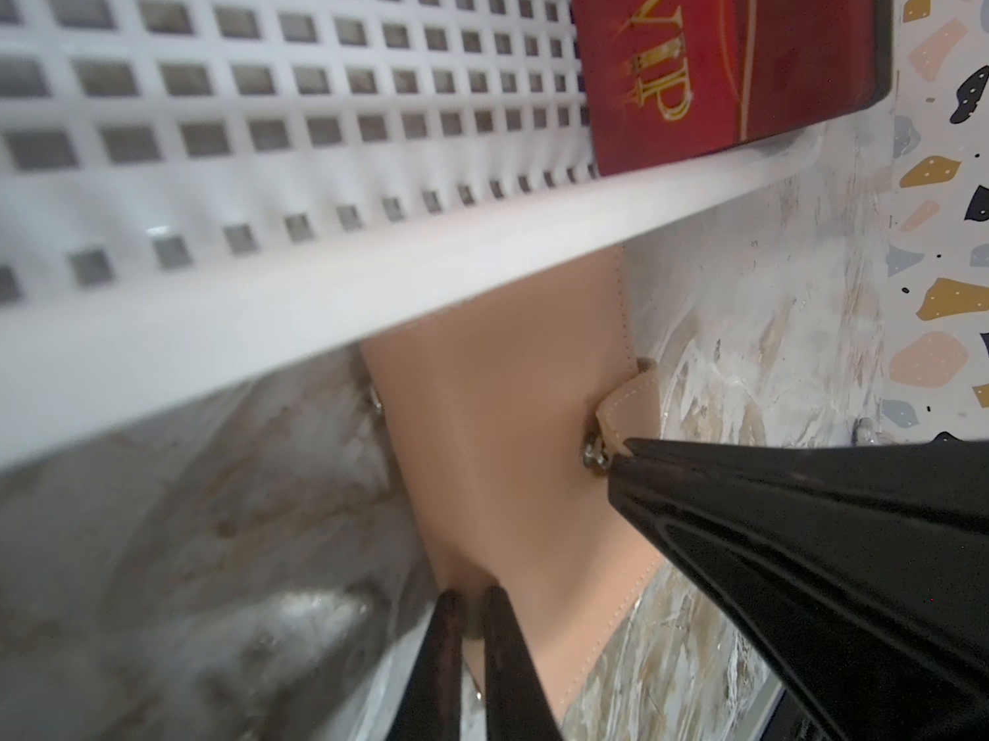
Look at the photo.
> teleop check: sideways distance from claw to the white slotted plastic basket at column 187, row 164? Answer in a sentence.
The side offset from the fingertips to the white slotted plastic basket at column 187, row 164 works out to 4.3 centimeters to the left.
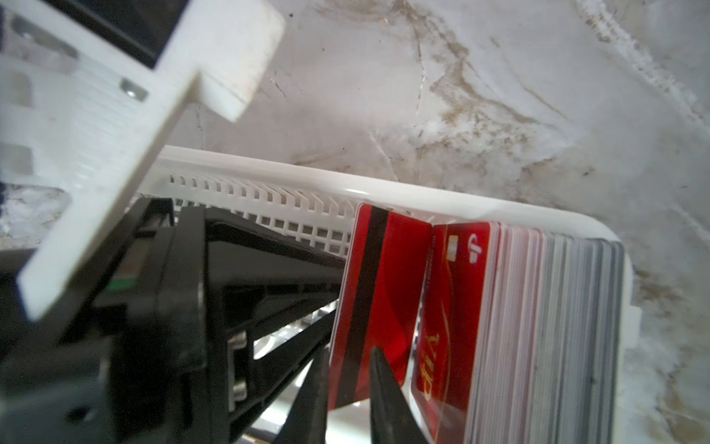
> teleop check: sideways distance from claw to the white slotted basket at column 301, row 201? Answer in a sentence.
The side offset from the fingertips to the white slotted basket at column 301, row 201 works out to 3.1 centimeters to the left.
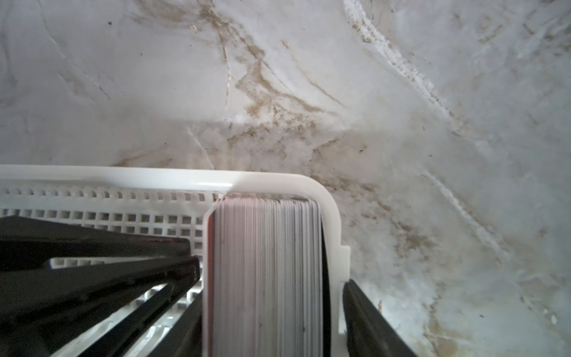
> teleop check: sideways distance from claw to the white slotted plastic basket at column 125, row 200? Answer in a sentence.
The side offset from the fingertips to the white slotted plastic basket at column 125, row 200 works out to 10.6 centimeters to the left.
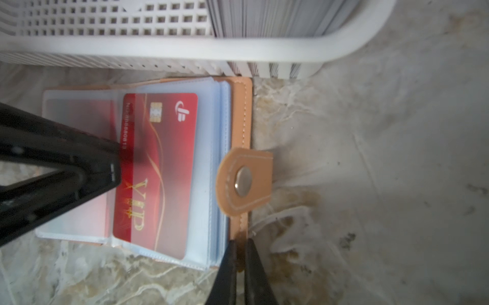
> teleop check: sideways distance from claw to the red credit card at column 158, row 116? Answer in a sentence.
The side offset from the fingertips to the red credit card at column 158, row 116 works out to 4.9 centimeters to the left.
